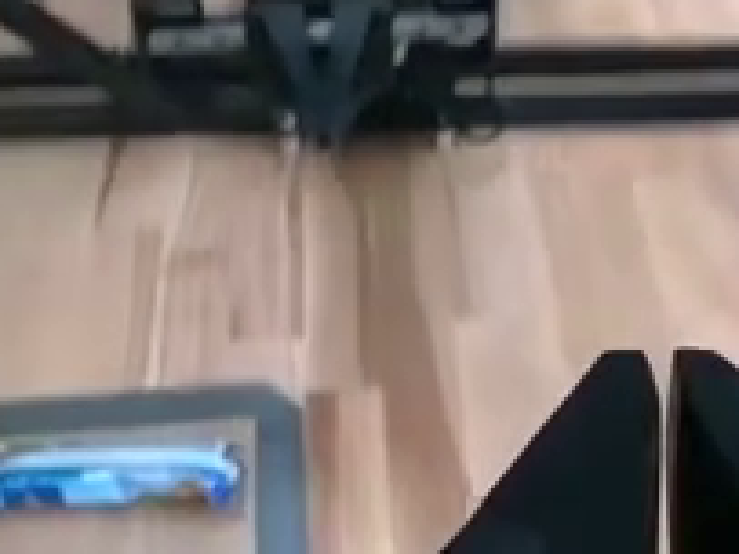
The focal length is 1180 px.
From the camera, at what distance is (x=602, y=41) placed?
904mm

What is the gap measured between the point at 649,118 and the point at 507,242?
0.567ft

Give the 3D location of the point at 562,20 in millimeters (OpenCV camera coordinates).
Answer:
(155, -205, 925)

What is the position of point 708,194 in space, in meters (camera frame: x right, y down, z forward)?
(0.237, -0.057, 0.803)

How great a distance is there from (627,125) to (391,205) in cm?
19.3

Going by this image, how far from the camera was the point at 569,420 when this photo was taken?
0.087 m

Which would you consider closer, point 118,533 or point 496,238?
point 118,533

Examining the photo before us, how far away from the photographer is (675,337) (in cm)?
71.5

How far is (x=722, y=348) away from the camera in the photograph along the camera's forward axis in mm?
709

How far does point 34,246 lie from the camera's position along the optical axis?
0.786 m

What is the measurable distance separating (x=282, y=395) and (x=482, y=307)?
5.26 inches

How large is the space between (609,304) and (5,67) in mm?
464

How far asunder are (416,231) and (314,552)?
23.8cm

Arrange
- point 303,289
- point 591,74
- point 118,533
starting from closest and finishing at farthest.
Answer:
point 118,533, point 303,289, point 591,74

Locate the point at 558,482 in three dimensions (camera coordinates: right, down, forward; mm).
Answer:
(12, 13, 77)

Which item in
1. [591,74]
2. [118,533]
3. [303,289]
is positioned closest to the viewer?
[118,533]

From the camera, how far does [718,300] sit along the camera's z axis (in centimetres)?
73.5

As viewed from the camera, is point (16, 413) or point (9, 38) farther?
point (9, 38)

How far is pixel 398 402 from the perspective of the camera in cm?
69.1

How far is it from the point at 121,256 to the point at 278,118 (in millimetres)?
151

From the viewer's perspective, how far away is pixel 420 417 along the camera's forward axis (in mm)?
685

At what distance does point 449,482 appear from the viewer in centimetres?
65.3

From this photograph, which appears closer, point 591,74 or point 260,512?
point 260,512
